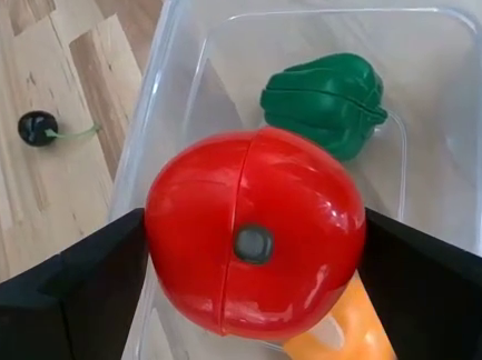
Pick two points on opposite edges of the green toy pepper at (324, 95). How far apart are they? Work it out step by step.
Physical size ≈ 5.2 cm
Edge pixels: (279, 72), (380, 124)
Size in pixels = √((380 − 279)² + (124 − 72)²) = 114 px
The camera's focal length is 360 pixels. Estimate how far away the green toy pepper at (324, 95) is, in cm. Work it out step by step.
Depth = focal length × physical size ÷ size in pixels = 360 × 5.2 ÷ 114 = 16.4 cm
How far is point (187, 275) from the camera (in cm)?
8.5
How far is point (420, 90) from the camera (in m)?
0.183
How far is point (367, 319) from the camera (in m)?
0.137
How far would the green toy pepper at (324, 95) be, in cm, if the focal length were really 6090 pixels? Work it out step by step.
Depth = focal length × physical size ÷ size in pixels = 6090 × 5.2 ÷ 114 = 277.8 cm
